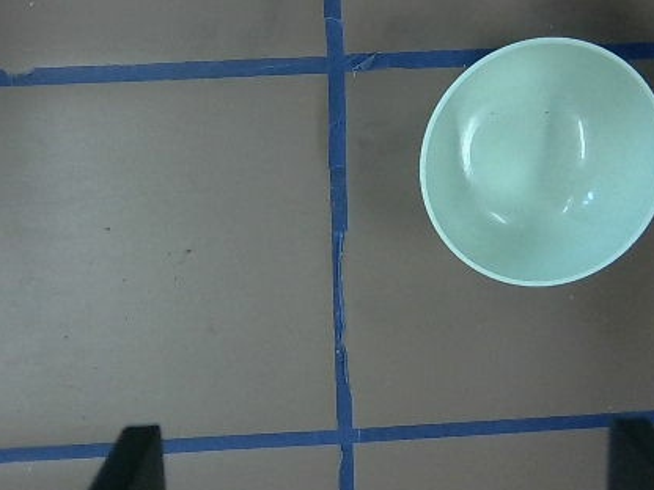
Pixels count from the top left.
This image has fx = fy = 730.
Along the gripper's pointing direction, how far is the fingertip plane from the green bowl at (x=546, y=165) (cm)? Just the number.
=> 29.3
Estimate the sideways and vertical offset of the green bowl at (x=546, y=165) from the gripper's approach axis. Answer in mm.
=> 121 to the right, 31 up
